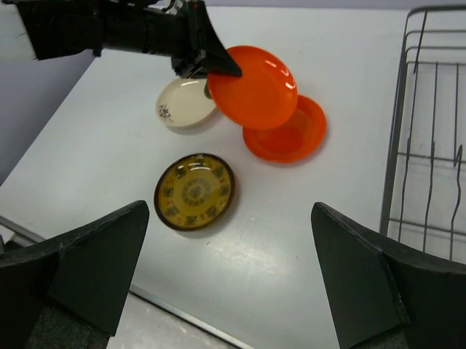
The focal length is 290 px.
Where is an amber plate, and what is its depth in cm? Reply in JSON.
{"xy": [194, 191], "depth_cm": 51.1}
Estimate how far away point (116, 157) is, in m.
0.605
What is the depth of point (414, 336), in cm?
6.5
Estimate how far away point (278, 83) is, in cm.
47.5
